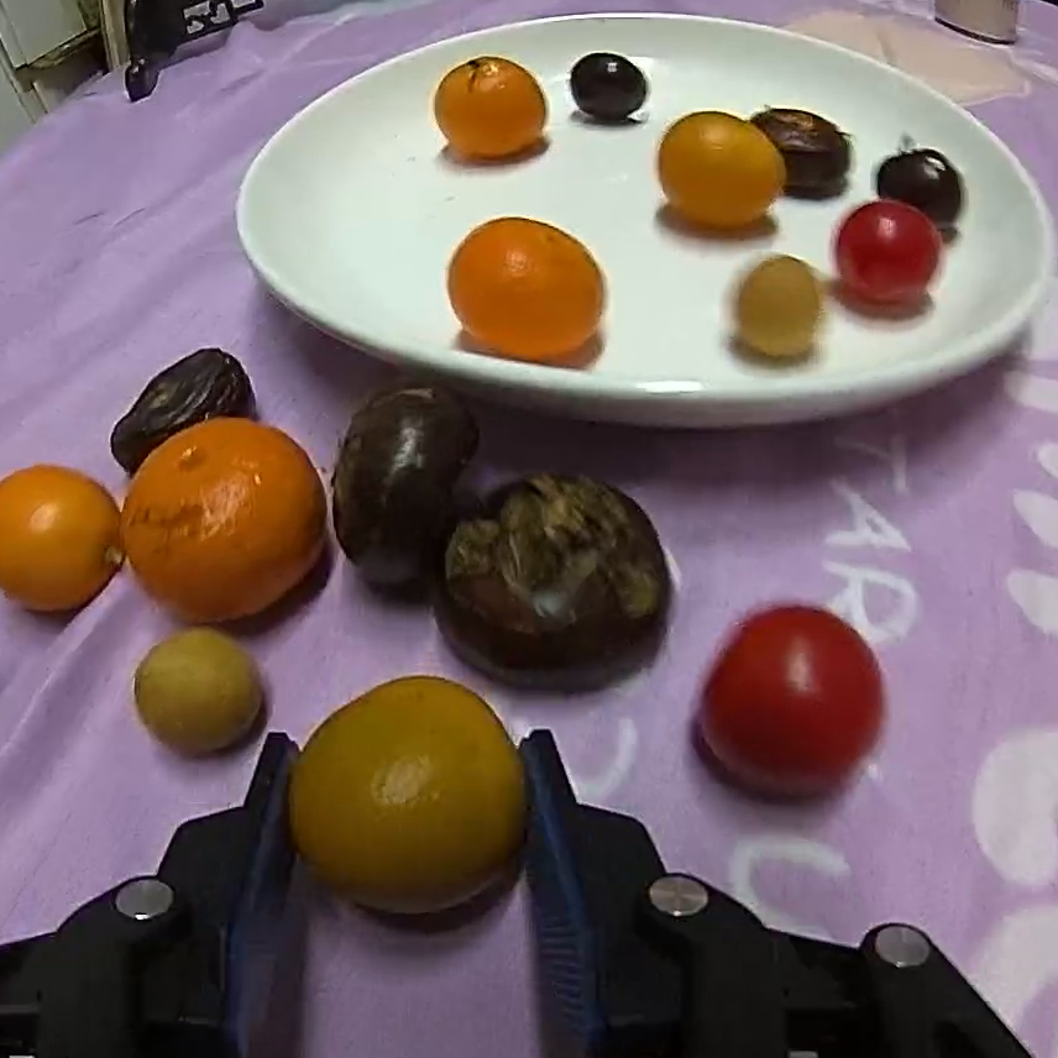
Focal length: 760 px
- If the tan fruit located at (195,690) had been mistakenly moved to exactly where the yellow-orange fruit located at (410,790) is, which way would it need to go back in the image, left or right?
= left
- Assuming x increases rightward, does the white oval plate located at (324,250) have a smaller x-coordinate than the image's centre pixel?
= yes
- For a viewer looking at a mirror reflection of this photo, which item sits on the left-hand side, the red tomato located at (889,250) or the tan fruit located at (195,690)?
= the red tomato
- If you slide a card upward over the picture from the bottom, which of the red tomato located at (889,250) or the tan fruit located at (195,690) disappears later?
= the red tomato
